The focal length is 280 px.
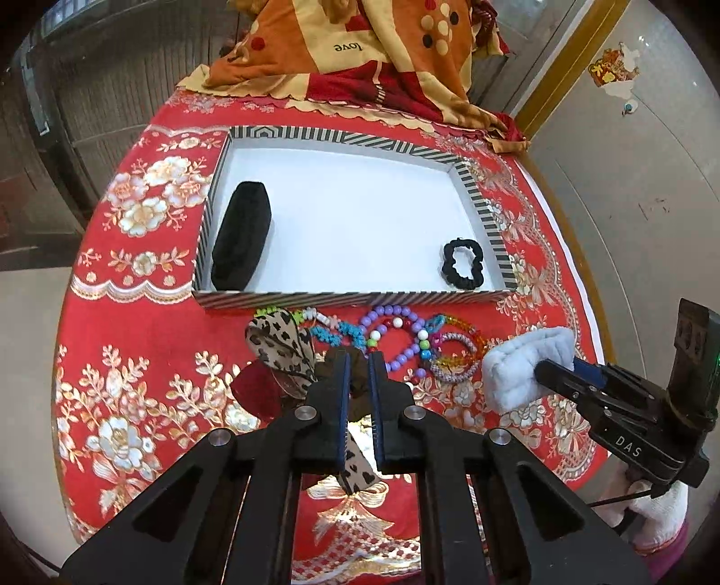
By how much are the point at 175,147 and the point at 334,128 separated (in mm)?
242

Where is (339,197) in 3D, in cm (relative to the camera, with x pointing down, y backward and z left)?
(-11.3, -30.9, 2.0)

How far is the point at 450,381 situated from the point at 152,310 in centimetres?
28.9

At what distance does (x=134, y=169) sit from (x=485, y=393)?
1.504 feet

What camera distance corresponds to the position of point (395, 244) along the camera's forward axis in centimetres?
30.1

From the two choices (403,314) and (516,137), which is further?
(516,137)

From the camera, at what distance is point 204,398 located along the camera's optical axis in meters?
0.19

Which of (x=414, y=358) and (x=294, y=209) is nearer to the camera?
(x=414, y=358)

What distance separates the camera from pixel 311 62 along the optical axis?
1.279 feet

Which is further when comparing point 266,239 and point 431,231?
point 431,231

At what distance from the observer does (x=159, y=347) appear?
195 mm

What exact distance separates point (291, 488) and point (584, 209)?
91.5cm

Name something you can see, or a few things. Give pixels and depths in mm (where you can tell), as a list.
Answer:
- black fuzzy band (241, 243)
- black scrunchie (464, 263): 319 mm
- fluffy band (518, 365)
- leopard-print bow (279, 342)
- red velvet bow (257, 389): 197 mm
- striped tray (351, 299): 235 mm

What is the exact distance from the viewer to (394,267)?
0.29 metres

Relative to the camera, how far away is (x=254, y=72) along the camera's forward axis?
366 millimetres

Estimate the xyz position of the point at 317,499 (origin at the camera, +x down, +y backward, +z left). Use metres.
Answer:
(0.168, -0.180, 0.031)

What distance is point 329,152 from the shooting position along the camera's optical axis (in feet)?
1.11

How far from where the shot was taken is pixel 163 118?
295mm
